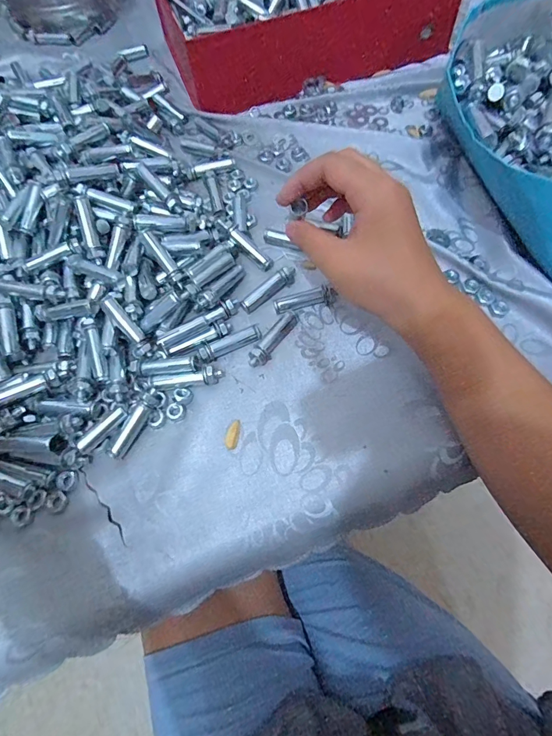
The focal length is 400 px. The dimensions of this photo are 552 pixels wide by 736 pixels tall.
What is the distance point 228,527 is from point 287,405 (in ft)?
0.305

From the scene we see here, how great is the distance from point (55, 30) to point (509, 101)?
559 mm

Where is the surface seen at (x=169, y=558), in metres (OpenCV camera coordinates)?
(-0.069, 0.123, 0.258)

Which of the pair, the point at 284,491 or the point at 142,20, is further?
the point at 142,20

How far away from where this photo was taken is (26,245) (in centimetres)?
34.4

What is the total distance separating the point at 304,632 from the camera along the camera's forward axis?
41.9 cm

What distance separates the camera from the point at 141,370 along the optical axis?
302mm

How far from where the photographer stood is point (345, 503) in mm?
270

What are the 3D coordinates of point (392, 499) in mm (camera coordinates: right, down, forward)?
(79, 89, 271)

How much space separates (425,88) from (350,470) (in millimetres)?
425

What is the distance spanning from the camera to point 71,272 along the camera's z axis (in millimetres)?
324

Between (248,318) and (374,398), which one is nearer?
(374,398)

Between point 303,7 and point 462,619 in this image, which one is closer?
point 303,7

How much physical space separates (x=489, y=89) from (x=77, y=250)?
35.0 cm

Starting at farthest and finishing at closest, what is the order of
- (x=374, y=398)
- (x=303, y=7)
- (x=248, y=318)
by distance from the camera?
1. (x=303, y=7)
2. (x=248, y=318)
3. (x=374, y=398)

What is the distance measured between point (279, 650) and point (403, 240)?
37.4 cm

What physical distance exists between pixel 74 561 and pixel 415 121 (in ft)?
1.630

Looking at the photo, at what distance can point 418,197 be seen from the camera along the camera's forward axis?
378 millimetres

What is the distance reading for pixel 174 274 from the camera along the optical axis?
32.0 cm

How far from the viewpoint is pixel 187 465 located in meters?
0.282

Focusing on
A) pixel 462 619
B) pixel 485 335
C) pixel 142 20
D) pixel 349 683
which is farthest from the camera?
pixel 462 619

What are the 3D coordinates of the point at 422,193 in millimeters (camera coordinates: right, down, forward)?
(139, -167, 379)

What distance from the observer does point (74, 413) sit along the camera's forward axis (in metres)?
0.283
